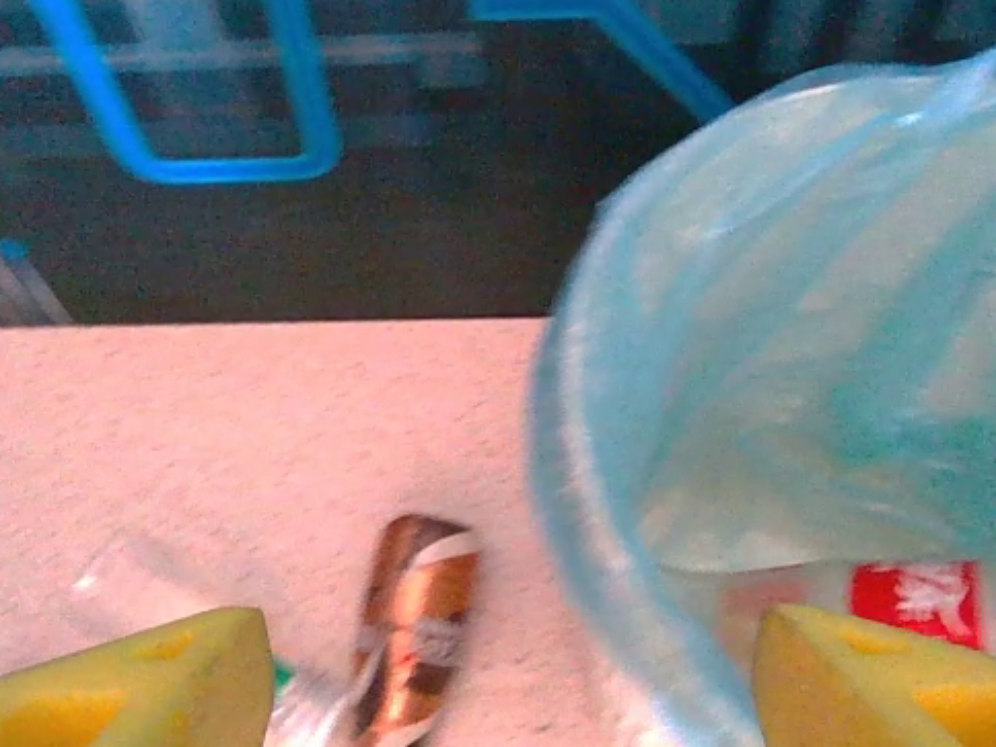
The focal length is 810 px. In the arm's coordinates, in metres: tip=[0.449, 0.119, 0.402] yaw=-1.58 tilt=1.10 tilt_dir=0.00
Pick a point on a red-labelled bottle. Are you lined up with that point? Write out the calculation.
Red-labelled bottle: pixel (912, 599)
Where the gripper would land, going straight down: below the image
Gap right in the image: about 0.147 m
Gap up in the image: about 0.076 m
Image right, in the arm's axes = (cos(yaw), sin(yaw)) = (cos(-1.58), sin(-1.58)) = (-0.009, -1.000)
Image up, in the arm's axes = (-sin(yaw), cos(yaw)) = (1.000, -0.009)
Move = gap right * image right + gap up * image up = 0.147 * (-0.009, -1.000) + 0.076 * (1.000, -0.009) = (0.075, -0.148) m
Target = tip + move = (0.449, 0.119) + (0.075, -0.148) = (0.524, -0.029) m
Length of the move = sqrt(0.075^2 + (-0.148)^2) = 0.166 m
Lined up (within 0.02 m)? 0.166 >= 0.02, so no
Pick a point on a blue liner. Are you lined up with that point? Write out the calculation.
Blue liner: pixel (826, 361)
Where the gripper would land, going straight down: below the image
Gap right in the image: about 0.150 m
Gap up in the image: about 0.200 m
Image right, in the arm's axes = (cos(yaw), sin(yaw)) = (cos(-1.58), sin(-1.58)) = (-0.009, -1.000)
Image up, in the arm's axes = (-sin(yaw), cos(yaw)) = (1.000, -0.009)
Move = gap right * image right + gap up * image up = 0.150 * (-0.009, -1.000) + 0.200 * (1.000, -0.009) = (0.199, -0.152) m
Target = tip + move = (0.449, 0.119) + (0.199, -0.152) = (0.648, -0.033) m
Length of the move = sqrt(0.199^2 + (-0.152)^2) = 0.250 m
Lined up (within 0.02 m)? 0.250 >= 0.02, so no
